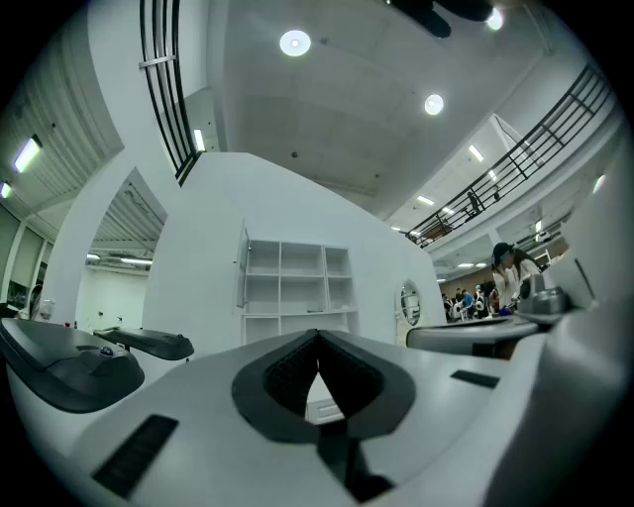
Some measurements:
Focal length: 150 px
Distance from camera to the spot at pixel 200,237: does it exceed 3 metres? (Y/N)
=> N
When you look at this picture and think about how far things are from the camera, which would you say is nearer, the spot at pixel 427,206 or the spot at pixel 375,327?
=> spot at pixel 375,327
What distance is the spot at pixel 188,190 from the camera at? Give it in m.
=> 1.60
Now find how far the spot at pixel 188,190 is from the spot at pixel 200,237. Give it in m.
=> 0.86
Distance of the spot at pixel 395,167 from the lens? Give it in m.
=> 4.76
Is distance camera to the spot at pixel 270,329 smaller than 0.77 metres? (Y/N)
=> N
